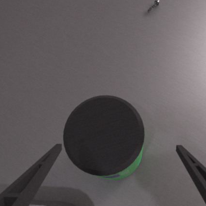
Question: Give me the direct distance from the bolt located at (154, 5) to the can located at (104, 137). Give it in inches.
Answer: Estimated: 10.9 inches.

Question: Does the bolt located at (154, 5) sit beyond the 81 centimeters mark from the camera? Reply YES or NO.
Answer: NO.

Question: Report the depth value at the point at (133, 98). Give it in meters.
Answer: Around 0.318 meters.

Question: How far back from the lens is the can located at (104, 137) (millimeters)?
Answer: About 191 millimeters.

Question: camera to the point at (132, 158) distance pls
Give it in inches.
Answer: I'd say 7.2 inches.

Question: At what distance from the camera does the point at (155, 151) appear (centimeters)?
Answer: Depth: 28.6 centimeters.

